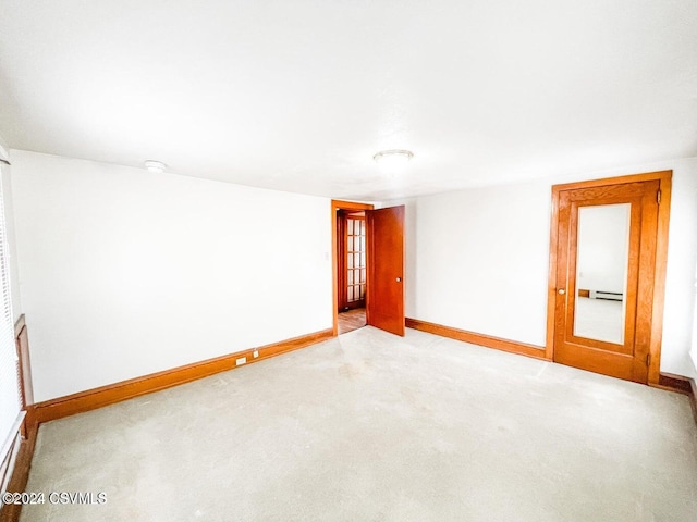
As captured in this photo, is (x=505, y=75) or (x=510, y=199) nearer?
(x=505, y=75)

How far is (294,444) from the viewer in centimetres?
209

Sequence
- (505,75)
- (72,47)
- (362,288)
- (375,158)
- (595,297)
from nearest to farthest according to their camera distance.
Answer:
(72,47) < (505,75) < (375,158) < (595,297) < (362,288)

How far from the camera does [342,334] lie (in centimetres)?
472

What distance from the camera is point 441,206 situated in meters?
4.43

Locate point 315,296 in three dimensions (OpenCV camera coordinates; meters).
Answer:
(-0.50, 0.54, 4.38)

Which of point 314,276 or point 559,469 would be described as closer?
point 559,469

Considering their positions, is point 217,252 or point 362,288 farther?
point 362,288

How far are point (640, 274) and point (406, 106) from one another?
309 centimetres

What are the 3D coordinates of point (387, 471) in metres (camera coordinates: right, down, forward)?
(0.24, 1.33, 1.83)

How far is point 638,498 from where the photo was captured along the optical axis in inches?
63.4

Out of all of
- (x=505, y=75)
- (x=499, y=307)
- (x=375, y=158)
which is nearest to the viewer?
(x=505, y=75)

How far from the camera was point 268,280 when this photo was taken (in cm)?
381

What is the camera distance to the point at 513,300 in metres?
3.77

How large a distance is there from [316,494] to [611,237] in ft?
12.2

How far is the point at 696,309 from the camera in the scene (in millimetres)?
2527

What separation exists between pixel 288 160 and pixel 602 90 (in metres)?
2.09

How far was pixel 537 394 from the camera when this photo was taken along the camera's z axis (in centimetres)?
275

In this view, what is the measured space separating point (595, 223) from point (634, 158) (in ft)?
2.66

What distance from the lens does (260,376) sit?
3.21 metres

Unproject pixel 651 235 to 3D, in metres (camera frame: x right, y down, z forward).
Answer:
(2.98, -0.25, 2.84)

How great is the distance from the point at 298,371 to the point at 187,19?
124 inches

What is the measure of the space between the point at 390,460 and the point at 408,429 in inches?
14.9
